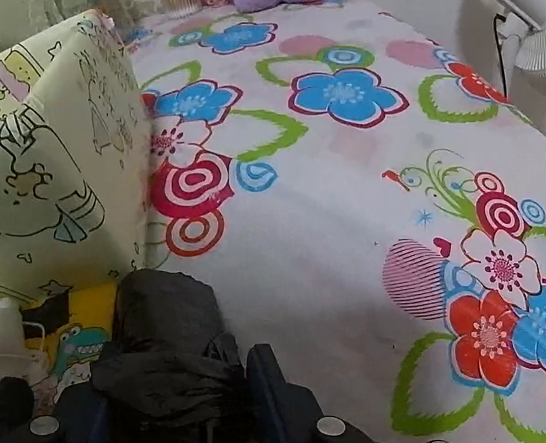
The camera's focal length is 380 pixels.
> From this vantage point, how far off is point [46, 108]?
0.095 m, roughly.
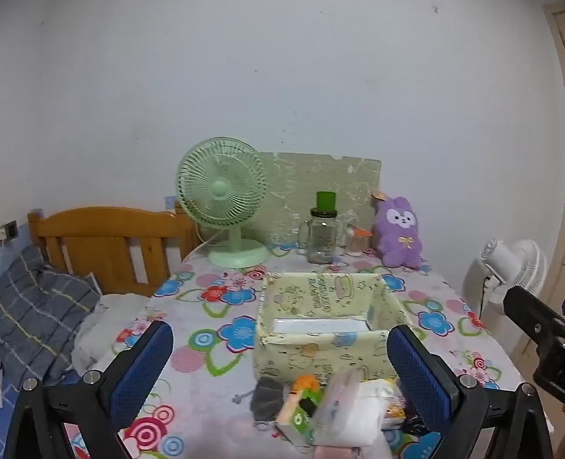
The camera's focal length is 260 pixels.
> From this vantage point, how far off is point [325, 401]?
0.223 m, roughly.
